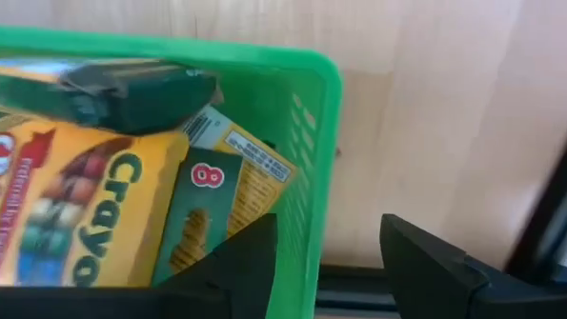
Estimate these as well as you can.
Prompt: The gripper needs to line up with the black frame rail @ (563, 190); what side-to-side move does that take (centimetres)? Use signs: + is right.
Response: 12.9

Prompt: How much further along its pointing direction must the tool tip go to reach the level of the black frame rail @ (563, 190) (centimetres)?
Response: 5.2

